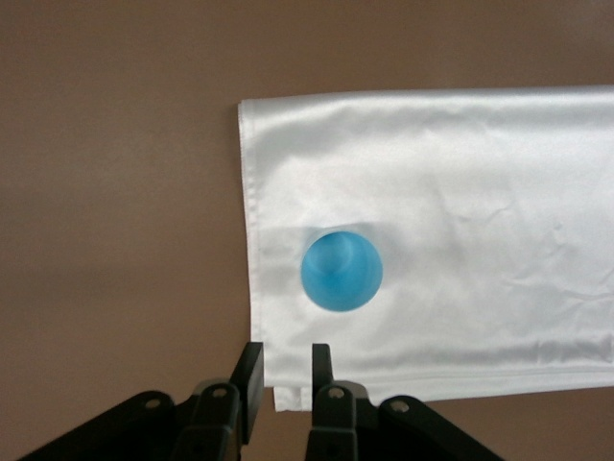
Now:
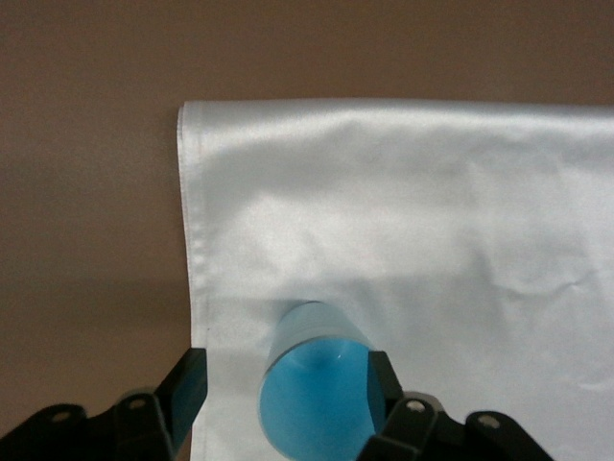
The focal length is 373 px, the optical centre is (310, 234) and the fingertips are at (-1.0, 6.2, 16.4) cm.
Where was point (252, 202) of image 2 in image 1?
[286, 162]
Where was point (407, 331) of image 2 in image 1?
[391, 245]
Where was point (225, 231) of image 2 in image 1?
[268, 183]
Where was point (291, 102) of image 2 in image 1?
[308, 96]
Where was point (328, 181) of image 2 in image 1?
[333, 146]
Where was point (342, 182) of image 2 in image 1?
[342, 147]
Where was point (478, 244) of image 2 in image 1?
[435, 185]
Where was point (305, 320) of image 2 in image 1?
[322, 242]
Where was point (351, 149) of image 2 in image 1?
[347, 125]
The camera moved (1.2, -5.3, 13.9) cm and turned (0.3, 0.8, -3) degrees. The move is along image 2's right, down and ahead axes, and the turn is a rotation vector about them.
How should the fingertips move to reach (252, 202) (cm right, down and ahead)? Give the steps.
Same point in image 1: (286, 162)
Lens distortion: small
Corrected for the turn = (286, 162) rotated by (-0.3, -0.8, 3) degrees = (285, 163)
Parallax in y = 163 - 202 = -39 px
Pixels from centre = 163 - 234 = -71 px
Depth = (focal length * move down - pixels from centre * move ahead) / parallax = (373 * (-5.3) - (-71) * 13.9) / (-39) = (-1976.9 - (-986.9)) / (-39) = -990 / (-39) = 25.4 cm
Right of the camera = (x - centre x) * depth / focal length = (252 - 310) * 25.4 / 373 = -3.9 cm
Down from the camera = (y - centre y) * depth / focal length = (202 - 234) * 25.4 / 373 = -2.2 cm
From the fingertips = (right, down, depth) - fingertips = (-3.9, -2.2, 25.4) - (-1.0, 6.2, 16.4) = (-2.9, -8.4, 9.0) cm
Is that point where the fingertips would close? no
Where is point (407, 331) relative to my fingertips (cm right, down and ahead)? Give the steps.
Same point in image 1: (391, 245)
Lens distortion: small
Corrected for the turn = (391, 245) rotated by (-0.3, -0.8, 3) degrees = (385, 251)
Parallax in y = 251 - 331 = -80 px
Pixels from centre = 251 - 234 = 17 px
Depth = (focal length * move down - pixels from centre * move ahead) / parallax = (373 * (-5.3) - 17 * 13.9) / (-80) = (-1976.9 - 236.3) / (-80) = -2213.2 / (-80) = 27.7 cm
Right of the camera = (x - centre x) * depth / focal length = (407 - 310) * 27.7 / 373 = 7.2 cm
Down from the camera = (y - centre y) * depth / focal length = (331 - 234) * 27.7 / 373 = 7.2 cm
From the fingertips = (right, down, depth) - fingertips = (7.2, 7.2, 27.7) - (-1.0, 6.2, 16.4) = (8.2, 1.0, 11.3) cm
Is that point where the fingertips would close? no
